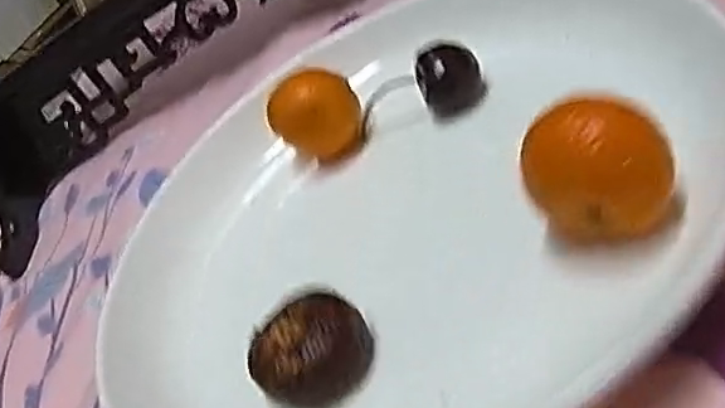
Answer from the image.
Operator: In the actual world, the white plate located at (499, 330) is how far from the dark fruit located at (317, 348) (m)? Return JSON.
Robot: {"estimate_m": 0.05}
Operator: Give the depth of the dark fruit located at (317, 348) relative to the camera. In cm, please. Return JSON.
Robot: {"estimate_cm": 23}
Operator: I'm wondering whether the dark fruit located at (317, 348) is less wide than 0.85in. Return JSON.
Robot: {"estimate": false}
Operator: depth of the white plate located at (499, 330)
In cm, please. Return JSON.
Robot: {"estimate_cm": 23}
